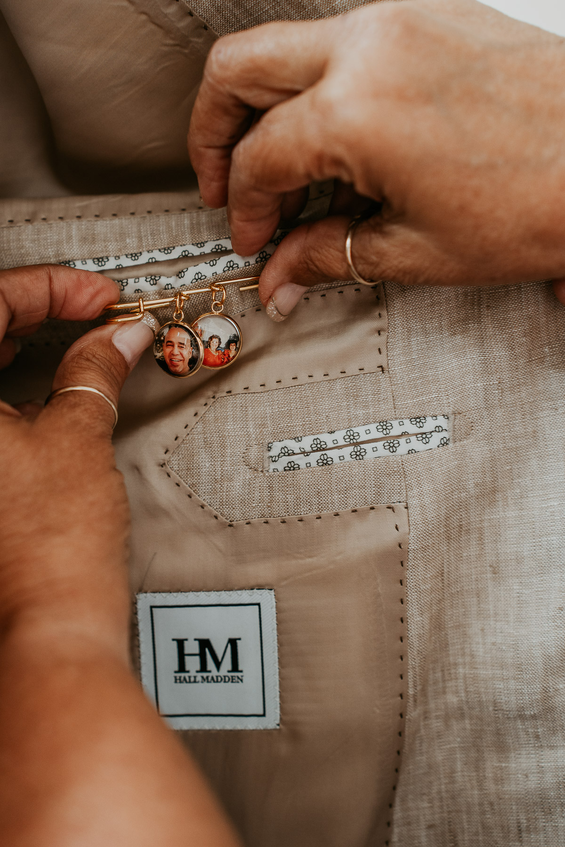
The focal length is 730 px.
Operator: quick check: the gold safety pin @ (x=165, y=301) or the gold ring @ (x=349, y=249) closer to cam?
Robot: The gold ring.
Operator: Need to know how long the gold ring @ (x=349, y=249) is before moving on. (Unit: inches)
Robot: 0.7 in.
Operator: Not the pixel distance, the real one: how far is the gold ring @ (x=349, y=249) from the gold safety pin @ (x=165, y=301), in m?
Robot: 0.068 m.
